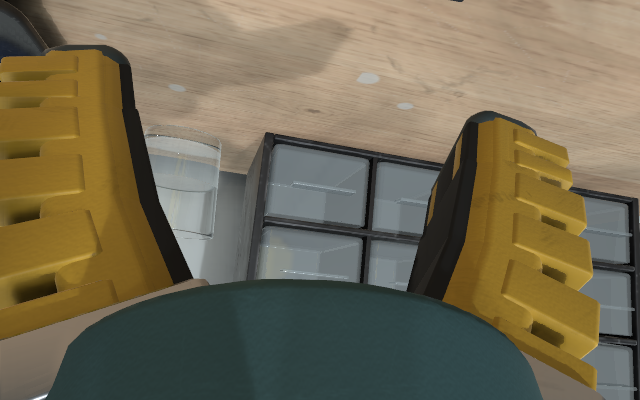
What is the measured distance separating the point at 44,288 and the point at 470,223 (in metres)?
0.07

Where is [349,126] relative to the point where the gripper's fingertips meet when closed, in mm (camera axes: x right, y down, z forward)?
(29, -46, 255)

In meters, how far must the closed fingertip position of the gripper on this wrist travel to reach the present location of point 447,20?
0.14

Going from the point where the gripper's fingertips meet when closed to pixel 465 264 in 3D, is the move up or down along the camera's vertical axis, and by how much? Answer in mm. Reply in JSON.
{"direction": "down", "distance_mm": 24}

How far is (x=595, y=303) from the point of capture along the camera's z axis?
76mm

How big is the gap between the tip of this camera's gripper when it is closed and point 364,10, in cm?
13.1

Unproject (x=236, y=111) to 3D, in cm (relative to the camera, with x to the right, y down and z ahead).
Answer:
(-6.5, -6.9, 36.5)

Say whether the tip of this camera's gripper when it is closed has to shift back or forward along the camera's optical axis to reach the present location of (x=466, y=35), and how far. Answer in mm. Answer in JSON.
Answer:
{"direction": "forward", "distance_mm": 115}

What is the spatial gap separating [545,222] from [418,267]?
0.03 metres

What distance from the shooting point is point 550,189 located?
0.317 feet

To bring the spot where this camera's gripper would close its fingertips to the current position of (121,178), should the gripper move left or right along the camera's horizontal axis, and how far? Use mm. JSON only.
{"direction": "left", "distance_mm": 27}

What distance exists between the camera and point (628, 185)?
0.45 m

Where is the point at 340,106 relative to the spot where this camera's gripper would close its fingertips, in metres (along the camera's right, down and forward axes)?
(0.020, -0.054, 0.217)

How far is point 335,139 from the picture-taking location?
0.41 metres

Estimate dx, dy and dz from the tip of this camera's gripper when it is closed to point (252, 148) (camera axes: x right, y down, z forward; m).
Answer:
(-0.061, -0.038, 0.341)

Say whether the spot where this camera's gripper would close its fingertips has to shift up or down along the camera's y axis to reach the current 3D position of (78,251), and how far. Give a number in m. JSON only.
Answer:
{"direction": "down", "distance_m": 0.020}

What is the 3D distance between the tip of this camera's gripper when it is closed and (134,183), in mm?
48

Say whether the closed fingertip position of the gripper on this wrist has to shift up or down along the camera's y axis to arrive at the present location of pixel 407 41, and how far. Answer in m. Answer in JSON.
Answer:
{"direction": "up", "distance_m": 0.070}

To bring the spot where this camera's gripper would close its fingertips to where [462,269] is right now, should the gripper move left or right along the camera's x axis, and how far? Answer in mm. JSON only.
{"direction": "right", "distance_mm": 29}

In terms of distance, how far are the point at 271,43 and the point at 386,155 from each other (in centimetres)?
19.7
